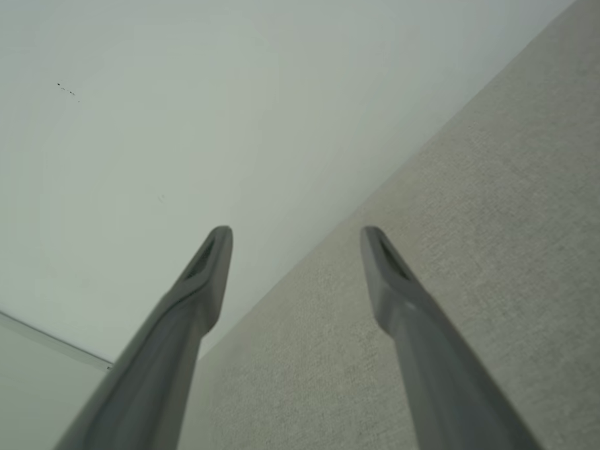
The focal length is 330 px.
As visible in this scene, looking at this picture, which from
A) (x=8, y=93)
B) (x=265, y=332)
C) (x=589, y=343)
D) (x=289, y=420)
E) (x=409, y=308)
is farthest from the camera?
(x=8, y=93)

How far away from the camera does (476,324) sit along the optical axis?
21.3cm

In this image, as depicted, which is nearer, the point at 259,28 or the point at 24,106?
the point at 259,28

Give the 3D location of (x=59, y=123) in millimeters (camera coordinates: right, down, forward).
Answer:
(-486, -204, 619)

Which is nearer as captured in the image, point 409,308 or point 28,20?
point 409,308

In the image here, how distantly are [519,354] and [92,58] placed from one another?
2.390ft

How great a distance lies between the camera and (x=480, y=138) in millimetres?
326

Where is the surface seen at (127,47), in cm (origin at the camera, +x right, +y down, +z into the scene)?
(-30.5, -31.5, 54.5)

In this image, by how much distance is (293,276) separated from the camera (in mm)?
514

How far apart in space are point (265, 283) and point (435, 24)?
63.6 cm

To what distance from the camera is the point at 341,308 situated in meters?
0.341

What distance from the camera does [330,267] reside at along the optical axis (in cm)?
42.4

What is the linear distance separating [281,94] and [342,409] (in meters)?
0.503

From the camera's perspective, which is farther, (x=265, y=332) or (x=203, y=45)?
(x=203, y=45)

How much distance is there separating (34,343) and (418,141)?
1180 millimetres

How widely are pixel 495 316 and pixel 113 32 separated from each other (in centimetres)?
68.1

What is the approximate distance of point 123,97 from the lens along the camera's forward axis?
1.938ft

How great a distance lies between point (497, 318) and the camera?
0.671ft

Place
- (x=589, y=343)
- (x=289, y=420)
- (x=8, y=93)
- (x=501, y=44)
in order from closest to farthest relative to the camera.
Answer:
(x=589, y=343) < (x=289, y=420) < (x=501, y=44) < (x=8, y=93)

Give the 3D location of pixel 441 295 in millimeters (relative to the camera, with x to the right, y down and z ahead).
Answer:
(108, 53, 248)

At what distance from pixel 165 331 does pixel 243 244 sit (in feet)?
2.236

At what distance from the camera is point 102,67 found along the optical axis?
1.845 feet

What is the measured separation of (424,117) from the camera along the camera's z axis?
587mm
